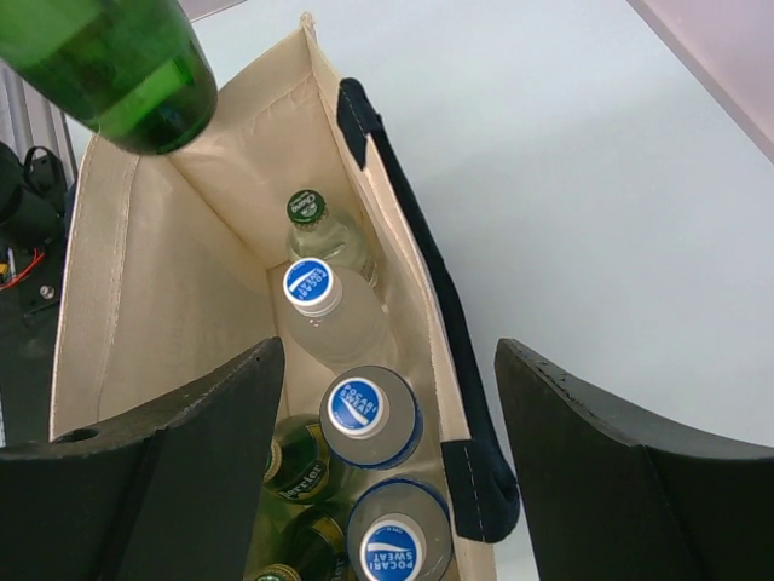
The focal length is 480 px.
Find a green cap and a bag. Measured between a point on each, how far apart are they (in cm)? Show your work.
Green cap: at (305, 205), depth: about 33.0 cm
Bag: at (178, 260), depth: about 30.9 cm
Offset in the image plane: about 8.9 cm
Depth offset = 33.0 - 30.9 = 2.1 cm
Straight-line distance = sqrt(offset in the image plane^2 + depth offset^2) = sqrt(8.9^2 + 2.1^2) = 9.1 cm
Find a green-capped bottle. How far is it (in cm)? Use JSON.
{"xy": [312, 547], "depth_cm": 29.9}
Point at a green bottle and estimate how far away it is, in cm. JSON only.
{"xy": [122, 65], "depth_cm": 18.1}
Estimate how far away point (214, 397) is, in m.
0.10
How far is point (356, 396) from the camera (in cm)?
24.5
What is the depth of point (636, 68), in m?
0.54
